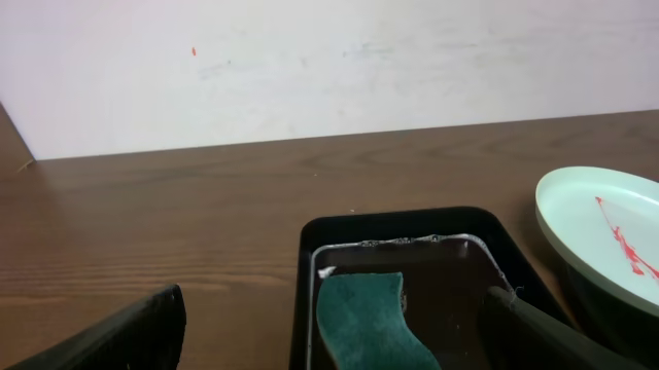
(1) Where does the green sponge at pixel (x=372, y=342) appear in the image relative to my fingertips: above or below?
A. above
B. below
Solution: B
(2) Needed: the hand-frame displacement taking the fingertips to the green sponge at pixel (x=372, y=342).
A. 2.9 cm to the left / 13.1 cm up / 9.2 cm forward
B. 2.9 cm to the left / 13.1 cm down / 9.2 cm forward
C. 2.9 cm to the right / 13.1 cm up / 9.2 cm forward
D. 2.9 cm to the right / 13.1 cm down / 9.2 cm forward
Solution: D
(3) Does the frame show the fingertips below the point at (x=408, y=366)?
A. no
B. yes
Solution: A
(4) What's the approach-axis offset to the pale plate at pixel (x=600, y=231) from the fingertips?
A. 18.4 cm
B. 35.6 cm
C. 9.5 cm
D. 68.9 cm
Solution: A
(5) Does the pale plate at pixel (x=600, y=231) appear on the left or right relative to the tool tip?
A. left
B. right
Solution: B
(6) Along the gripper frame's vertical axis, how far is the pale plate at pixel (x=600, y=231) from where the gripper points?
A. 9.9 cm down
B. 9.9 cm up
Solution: A
